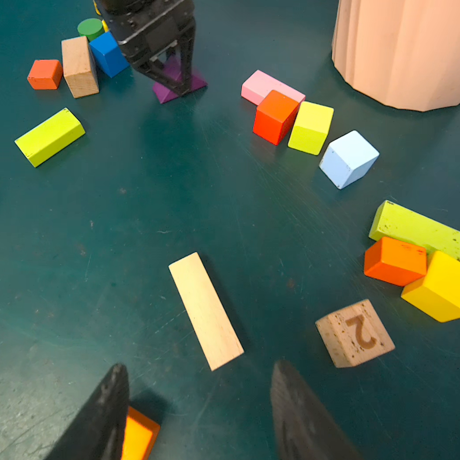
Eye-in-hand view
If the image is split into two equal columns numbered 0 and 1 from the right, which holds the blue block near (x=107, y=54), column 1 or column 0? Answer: Column 1
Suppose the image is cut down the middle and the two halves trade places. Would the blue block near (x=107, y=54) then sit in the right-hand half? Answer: Yes
